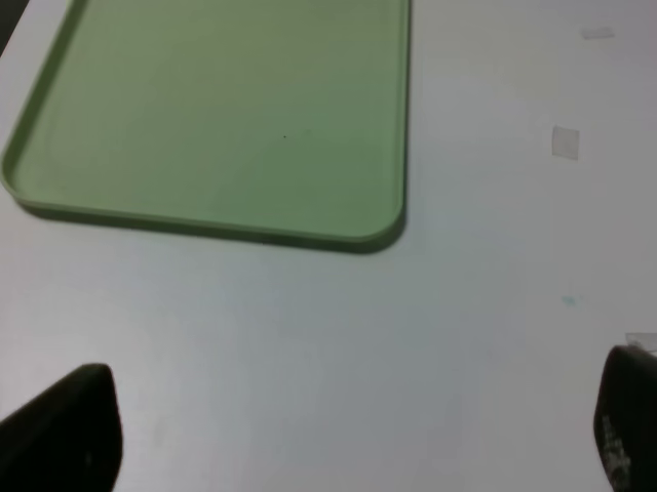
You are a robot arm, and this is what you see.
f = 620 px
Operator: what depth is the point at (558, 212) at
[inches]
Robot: 15.9 in
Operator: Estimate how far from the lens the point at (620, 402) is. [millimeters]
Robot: 114 mm
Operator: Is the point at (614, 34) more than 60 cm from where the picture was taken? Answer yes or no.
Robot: no
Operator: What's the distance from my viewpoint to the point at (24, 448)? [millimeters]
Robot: 94 mm
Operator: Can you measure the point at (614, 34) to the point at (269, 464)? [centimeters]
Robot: 42.3 cm
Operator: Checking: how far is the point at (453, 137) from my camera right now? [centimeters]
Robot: 43.4 cm
